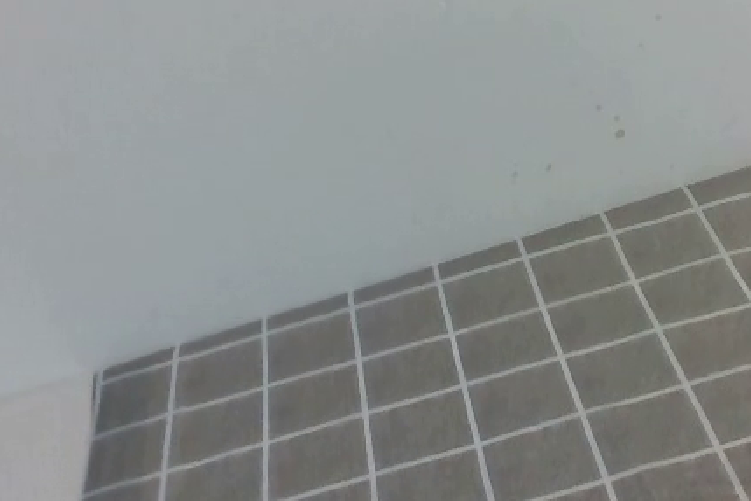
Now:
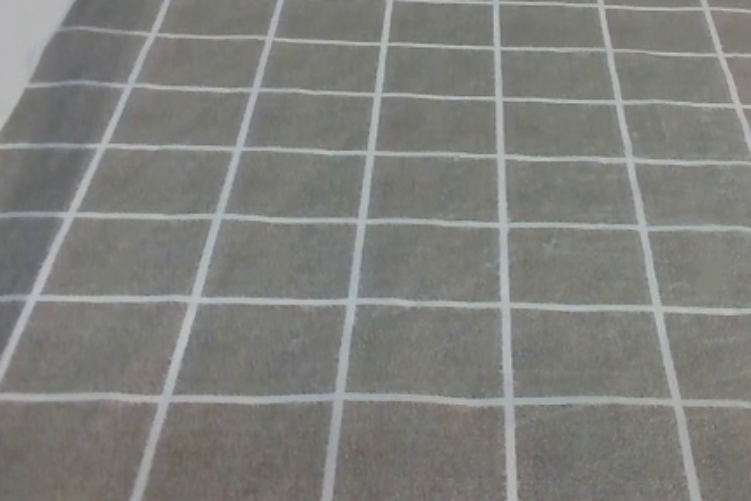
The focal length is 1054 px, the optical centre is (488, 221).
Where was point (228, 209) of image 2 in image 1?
out of view
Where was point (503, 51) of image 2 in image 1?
[484, 445]
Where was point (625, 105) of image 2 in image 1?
[613, 479]
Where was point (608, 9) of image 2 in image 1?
[568, 357]
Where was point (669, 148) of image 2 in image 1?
out of view
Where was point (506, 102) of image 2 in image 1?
out of view
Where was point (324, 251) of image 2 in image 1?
out of view
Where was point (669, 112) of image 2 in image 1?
[656, 475]
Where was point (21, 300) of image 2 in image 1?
out of view
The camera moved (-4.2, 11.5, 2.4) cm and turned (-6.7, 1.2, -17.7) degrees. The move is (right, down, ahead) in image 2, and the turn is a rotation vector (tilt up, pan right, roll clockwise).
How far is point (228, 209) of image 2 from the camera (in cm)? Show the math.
In image 1: out of view, so can't triangulate
Depth by eye ≈ 37.6 cm
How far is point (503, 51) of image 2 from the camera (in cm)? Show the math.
In image 1: (484, 445)
Lens distortion: small
Without the rotation = (484, 445) rotated by (6.7, -1.2, 17.7) degrees = (414, 306)
Parallax in y = 306 − 51 = 255 px
Pixels from centre = 306 − 221 = 85 px
Depth = (focal length × move down − pixels from centre × move ahead) / parallax = (1054 × 11.5 − 85 × 2.4) / 255 = (12121 − 204) / 255 = 11917 / 255 = 46.7 cm
